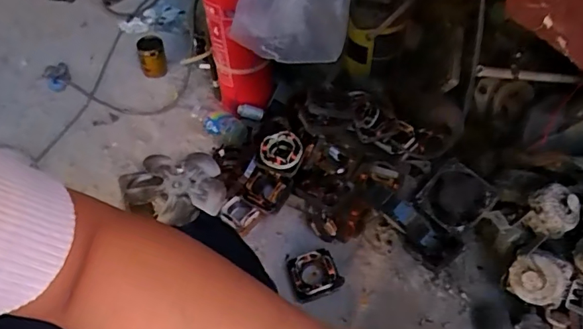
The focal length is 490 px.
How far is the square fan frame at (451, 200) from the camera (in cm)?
91.4
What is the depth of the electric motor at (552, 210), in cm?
80.7
